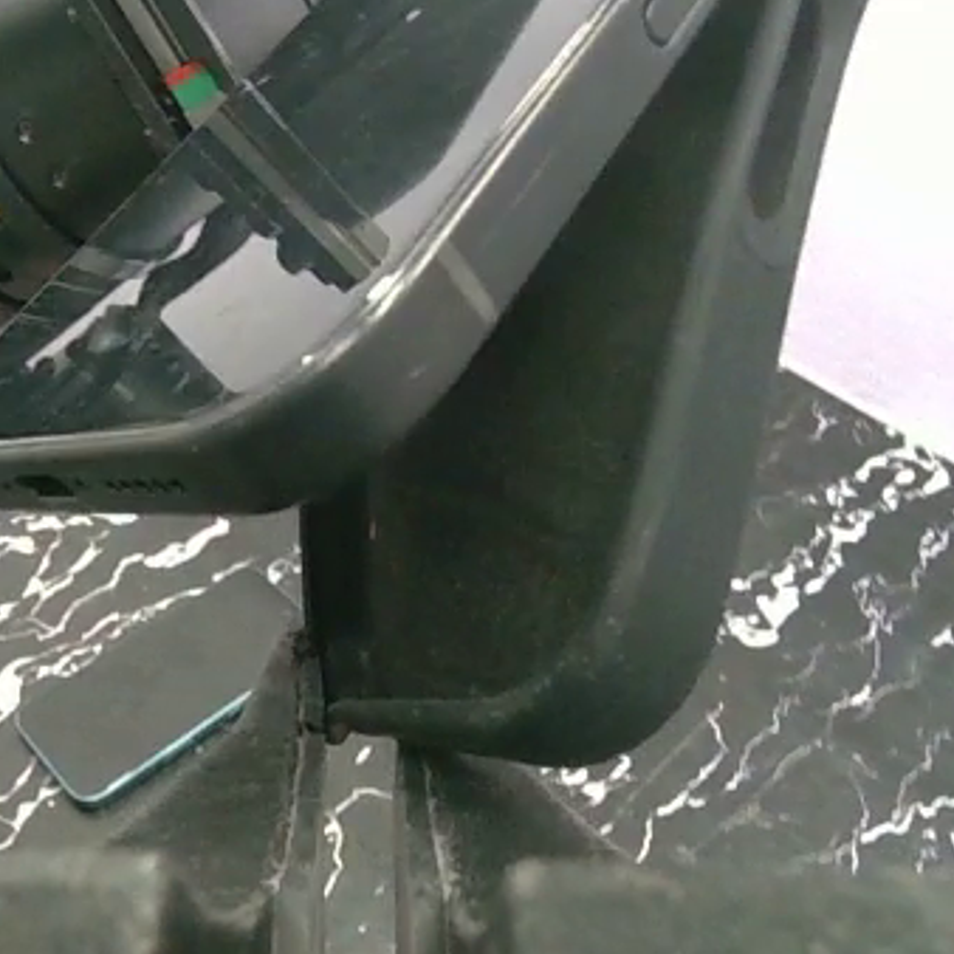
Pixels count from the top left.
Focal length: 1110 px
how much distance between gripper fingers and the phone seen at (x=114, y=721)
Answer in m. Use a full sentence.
The gap between the jaw tips and the phone seen at (x=114, y=721) is about 0.407 metres.
